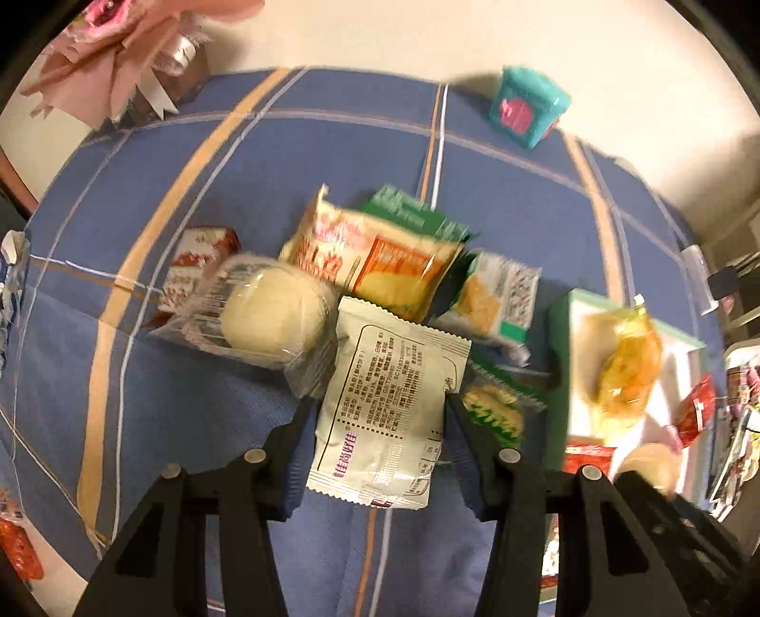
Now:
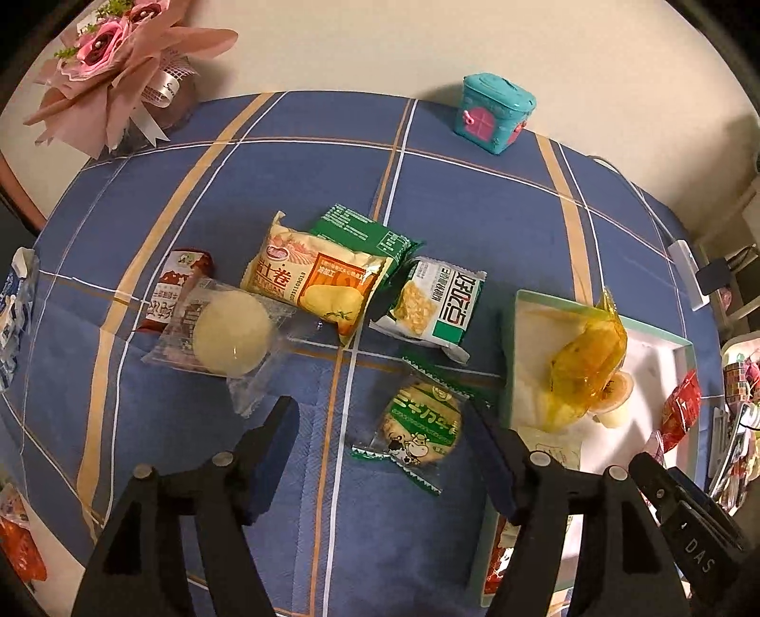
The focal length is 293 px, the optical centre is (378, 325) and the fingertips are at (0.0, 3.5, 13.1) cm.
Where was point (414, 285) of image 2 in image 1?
[477, 280]
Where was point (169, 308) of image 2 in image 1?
[188, 296]
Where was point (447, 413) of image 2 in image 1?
[511, 416]
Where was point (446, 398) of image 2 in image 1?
[511, 401]
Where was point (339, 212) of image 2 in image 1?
[390, 194]
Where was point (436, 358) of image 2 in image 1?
[497, 357]
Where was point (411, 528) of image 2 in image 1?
[468, 533]
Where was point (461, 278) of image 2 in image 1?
[519, 275]
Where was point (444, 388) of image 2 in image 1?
[508, 390]
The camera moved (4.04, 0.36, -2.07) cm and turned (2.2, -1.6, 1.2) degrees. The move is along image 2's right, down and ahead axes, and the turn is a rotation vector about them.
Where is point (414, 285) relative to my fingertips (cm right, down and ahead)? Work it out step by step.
Same point in image 1: (477, 280)
Lens distortion: small
With the camera's turn undone = (477, 280) rotated by (-2.2, 1.6, -1.2) degrees = (485, 289)
Shift in x = 485 − 414 = 71 px
Pixels from centre = 485 − 378 = 107 px
Depth = (focal length × move right − pixels from centre × move ahead) ÷ shift = (293 × 4.04 − 107 × (-2.07)) ÷ 71 = (1183.72 − (-221.49)) ÷ 71 = 1405.21 ÷ 71 = 19.8 cm
Right of the camera = (x − centre x) × depth ÷ focal length = (414 − 378) × 19.8 ÷ 293 = 2.4 cm
Down from the camera = (y − centre y) × depth ÷ focal length = (285 − 325) × 19.8 ÷ 293 = -2.7 cm
From the fingertips = (right, down, depth) − fingertips = (2.4, -2.7, 19.8) − (0.0, 3.5, 13.1) = (2.4, -6.2, 6.7) cm
Between the fingers? no
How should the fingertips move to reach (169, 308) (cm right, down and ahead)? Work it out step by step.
Same point in image 1: (188, 296)
Lens distortion: too large to triangulate
Depth ≈ 17.3 cm
Right of the camera ≈ -15.2 cm
Down from the camera ≈ -1.2 cm
From the fingertips = (right, down, depth) − fingertips = (-15.2, -1.2, 17.3) − (0.0, 3.5, 13.1) = (-15.2, -4.7, 4.2) cm
Between the fingers? no
